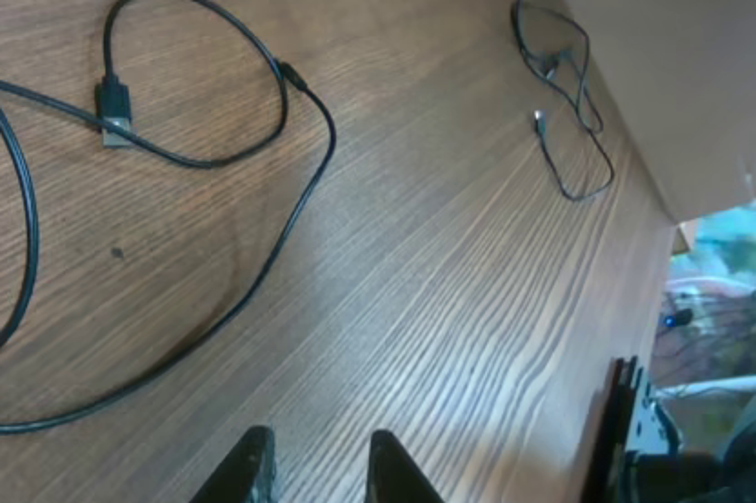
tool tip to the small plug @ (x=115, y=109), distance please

22.2 centimeters

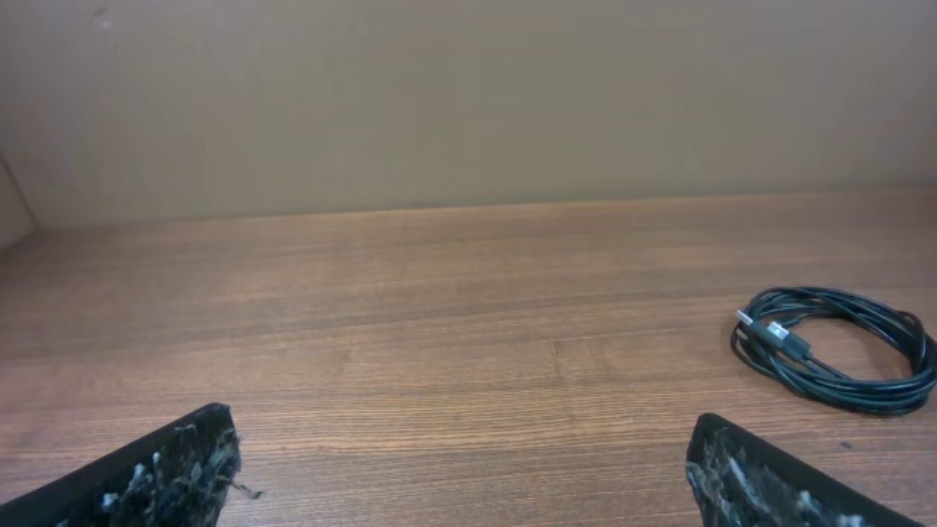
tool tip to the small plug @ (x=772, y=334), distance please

32.8 centimeters

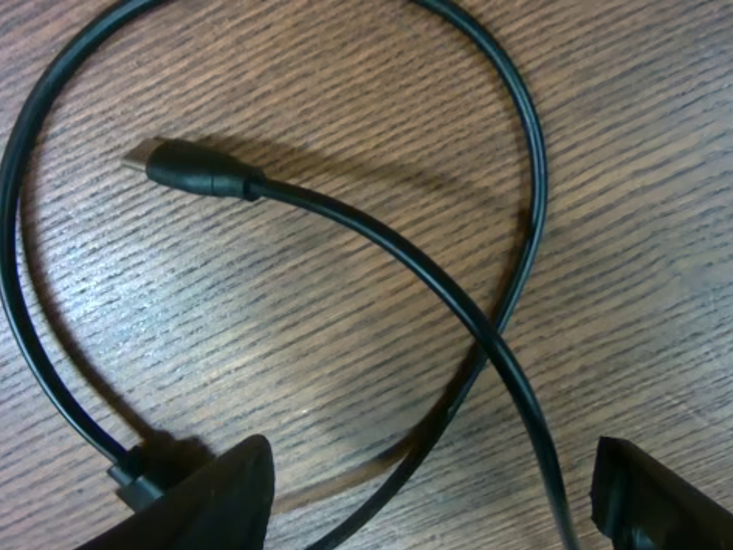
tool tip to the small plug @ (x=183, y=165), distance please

7.5 centimeters

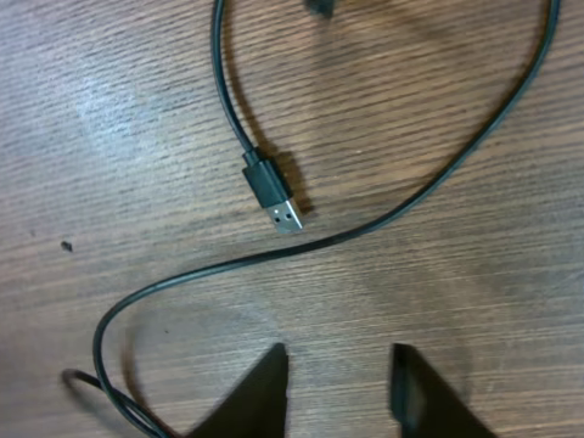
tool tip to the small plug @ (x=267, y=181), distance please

7.5 centimeters

